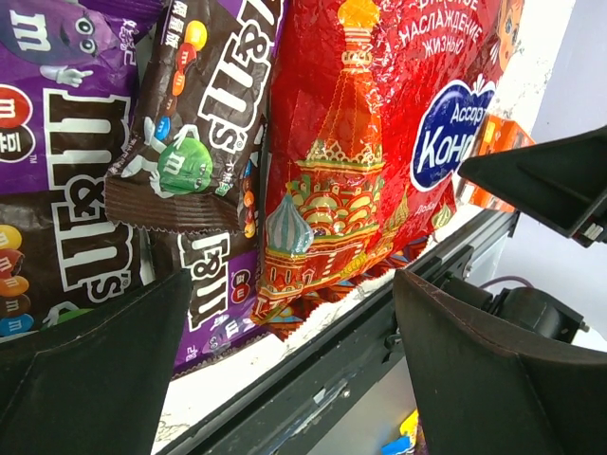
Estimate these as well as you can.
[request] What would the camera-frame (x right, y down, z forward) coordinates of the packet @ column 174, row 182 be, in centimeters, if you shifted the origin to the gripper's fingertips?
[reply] [-4.0, -3.6, -2.0]
